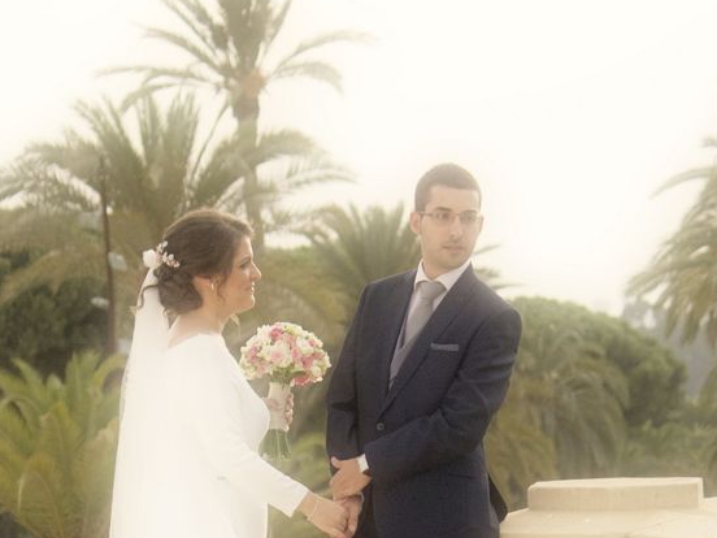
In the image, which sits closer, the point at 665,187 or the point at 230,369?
the point at 230,369

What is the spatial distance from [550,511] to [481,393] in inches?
18.3

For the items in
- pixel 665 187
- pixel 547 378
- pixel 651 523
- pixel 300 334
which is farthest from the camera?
pixel 547 378

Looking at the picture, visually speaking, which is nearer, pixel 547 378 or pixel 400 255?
pixel 400 255

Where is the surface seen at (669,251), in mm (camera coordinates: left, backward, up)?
(-5924, -27764, 334)

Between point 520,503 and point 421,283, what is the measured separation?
28.3 m

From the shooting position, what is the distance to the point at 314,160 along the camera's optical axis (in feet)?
76.6

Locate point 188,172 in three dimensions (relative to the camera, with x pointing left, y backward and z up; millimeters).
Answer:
(2576, -22119, 1470)

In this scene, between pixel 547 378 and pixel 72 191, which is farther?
pixel 547 378

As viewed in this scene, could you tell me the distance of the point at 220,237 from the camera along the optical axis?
4592mm

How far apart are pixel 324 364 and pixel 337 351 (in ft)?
61.7

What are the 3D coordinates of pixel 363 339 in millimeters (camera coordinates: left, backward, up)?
(-14, -4624, -224)

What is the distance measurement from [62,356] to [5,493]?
19075 millimetres

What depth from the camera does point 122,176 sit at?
21.6 metres

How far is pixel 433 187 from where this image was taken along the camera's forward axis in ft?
14.6

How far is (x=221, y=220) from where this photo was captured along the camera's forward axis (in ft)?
15.2

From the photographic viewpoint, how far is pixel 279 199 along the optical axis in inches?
906

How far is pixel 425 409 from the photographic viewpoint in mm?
4400

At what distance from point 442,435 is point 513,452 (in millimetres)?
21540

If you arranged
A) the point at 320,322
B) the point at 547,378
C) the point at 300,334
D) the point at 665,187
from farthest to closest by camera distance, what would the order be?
the point at 547,378
the point at 665,187
the point at 320,322
the point at 300,334

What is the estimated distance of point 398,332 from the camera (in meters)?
4.57

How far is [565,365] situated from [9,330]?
13.8 m

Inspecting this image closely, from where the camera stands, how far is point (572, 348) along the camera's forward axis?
35.0m
